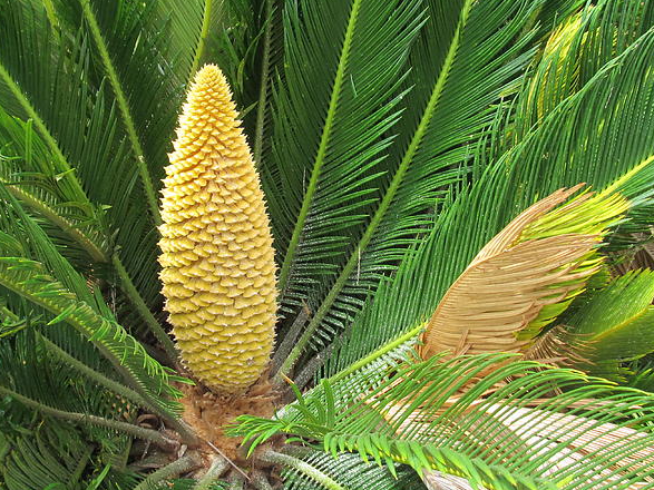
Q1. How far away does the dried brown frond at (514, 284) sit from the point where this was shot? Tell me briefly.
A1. Approximately 35.4 in.

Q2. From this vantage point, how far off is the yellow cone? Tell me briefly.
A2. 41.6 in.

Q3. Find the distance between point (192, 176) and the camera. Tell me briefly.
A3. I'd estimate 40.4 in.

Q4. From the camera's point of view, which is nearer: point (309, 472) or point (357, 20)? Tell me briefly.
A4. I'd say point (309, 472).

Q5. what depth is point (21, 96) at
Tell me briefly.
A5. Roughly 44.0 in.

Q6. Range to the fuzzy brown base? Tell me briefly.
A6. Roughly 47.4 in from the viewpoint.

